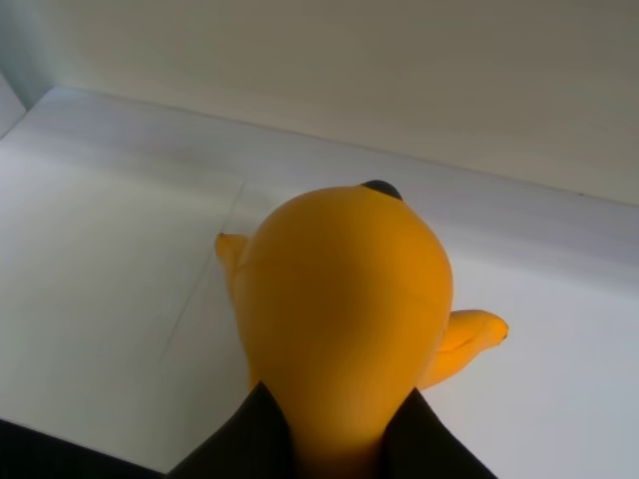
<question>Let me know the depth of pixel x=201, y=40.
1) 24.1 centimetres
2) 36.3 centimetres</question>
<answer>1</answer>
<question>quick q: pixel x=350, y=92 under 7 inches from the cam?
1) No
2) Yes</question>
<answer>1</answer>
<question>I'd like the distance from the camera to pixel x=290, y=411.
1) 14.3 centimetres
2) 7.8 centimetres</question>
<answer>2</answer>
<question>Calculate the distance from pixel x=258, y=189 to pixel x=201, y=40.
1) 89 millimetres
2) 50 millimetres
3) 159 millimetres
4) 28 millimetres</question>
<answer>1</answer>
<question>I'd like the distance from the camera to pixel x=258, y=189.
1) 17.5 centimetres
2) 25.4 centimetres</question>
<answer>2</answer>
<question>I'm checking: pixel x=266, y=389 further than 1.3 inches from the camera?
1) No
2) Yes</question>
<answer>2</answer>
